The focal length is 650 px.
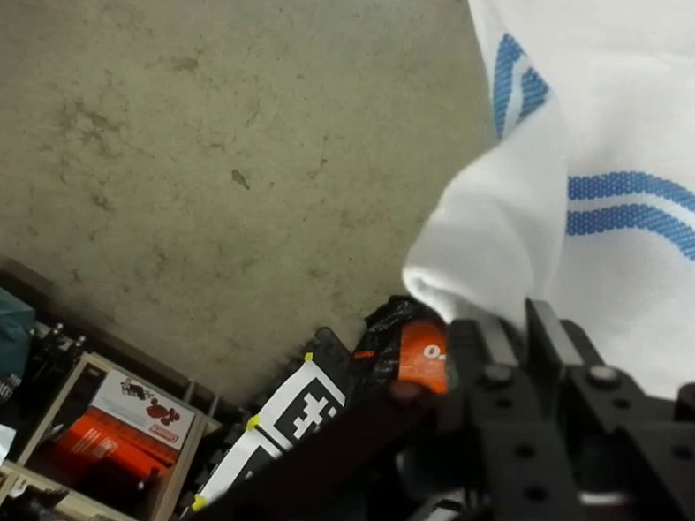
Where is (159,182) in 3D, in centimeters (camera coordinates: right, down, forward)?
(-41.5, -17.3, 147.1)

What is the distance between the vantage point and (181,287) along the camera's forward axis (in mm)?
1661

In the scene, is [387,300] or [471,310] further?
[387,300]

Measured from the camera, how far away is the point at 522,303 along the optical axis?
160 mm

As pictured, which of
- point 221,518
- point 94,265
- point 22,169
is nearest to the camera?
point 221,518

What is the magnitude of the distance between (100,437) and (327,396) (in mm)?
563

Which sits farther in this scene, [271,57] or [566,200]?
[271,57]

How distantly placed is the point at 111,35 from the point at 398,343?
2.843 feet

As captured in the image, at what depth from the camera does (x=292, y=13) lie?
47.64 inches

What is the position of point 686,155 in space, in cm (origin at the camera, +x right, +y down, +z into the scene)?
(8.9, -2.8, 16.5)

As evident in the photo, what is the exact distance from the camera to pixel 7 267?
5.580 ft

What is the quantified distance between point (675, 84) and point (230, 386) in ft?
5.924

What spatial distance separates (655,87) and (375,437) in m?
0.123

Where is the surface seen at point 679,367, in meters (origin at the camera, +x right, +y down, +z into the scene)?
(0.086, 0.028, 0.161)

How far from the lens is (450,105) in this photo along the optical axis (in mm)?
1263

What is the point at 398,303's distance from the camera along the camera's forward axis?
1.548 metres

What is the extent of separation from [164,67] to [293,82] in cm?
25.5

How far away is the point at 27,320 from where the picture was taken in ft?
5.240

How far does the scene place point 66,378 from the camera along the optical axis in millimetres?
1657

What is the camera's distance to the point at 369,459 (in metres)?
0.102

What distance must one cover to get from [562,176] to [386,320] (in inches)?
54.64

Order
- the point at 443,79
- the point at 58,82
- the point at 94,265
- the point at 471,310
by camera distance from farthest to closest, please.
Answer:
the point at 94,265 > the point at 58,82 > the point at 443,79 > the point at 471,310

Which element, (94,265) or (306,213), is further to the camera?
(94,265)
